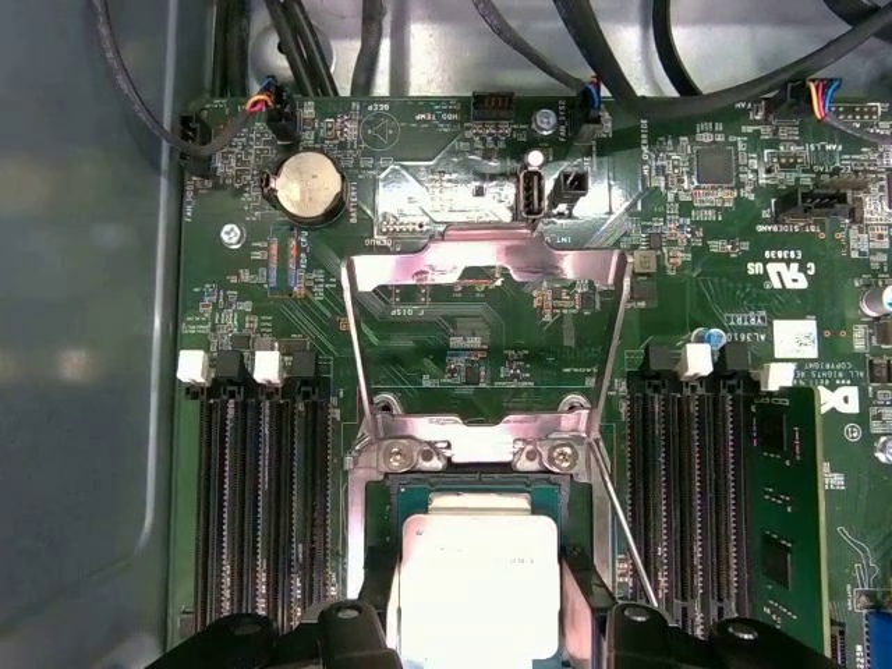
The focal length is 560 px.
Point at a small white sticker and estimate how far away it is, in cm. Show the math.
Location: (795, 335)
Opposite edges: (774, 339), (817, 339)
Apparent span = 817 - 774 = 43 px
Physical span ≈ 1.3 cm
Distance from the camera = focal length * physical span / apparent span = 560 * 1.3 / 43 = 16.9 cm
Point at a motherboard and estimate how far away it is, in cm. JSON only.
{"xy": [732, 229], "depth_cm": 16.6}
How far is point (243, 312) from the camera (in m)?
0.165
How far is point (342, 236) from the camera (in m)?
0.167
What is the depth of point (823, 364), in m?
0.163
